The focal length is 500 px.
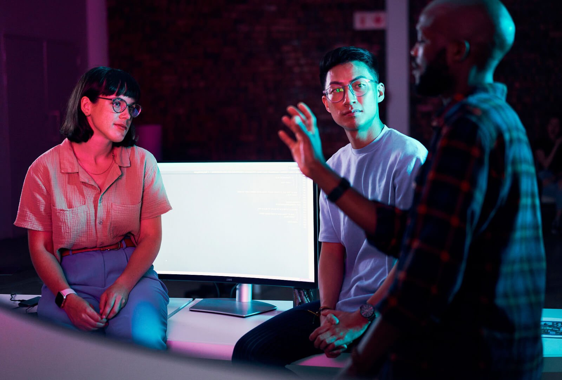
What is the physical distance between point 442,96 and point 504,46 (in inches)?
4.0

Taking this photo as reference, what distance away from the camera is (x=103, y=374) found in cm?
41

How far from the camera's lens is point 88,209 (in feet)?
4.90

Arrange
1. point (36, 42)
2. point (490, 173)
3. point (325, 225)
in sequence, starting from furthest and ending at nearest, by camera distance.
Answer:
point (36, 42), point (325, 225), point (490, 173)

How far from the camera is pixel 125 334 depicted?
1316 millimetres

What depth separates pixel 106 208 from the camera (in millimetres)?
1491

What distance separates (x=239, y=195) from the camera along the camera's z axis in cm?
162

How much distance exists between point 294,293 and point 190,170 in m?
0.54

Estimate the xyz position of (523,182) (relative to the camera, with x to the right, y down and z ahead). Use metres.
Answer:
(0.32, -0.01, 0.65)

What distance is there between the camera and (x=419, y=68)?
0.71m

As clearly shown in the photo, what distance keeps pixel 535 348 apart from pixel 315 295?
296 cm

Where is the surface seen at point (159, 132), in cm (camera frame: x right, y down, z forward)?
(-136, -65, 558)

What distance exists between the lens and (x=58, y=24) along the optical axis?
572 centimetres

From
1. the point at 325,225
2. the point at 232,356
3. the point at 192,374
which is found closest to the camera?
the point at 192,374

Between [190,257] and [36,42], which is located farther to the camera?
[36,42]

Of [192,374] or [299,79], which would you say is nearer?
[192,374]

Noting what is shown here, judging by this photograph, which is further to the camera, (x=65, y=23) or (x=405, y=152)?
(x=65, y=23)

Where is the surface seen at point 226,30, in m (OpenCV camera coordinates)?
(-0.65, -1.89, 5.88)

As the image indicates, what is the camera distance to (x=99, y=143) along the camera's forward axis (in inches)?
62.4

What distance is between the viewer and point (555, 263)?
434cm

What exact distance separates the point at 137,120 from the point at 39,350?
6.09 metres

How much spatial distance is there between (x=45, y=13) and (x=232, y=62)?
2.14m

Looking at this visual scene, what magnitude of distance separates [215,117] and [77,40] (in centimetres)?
191
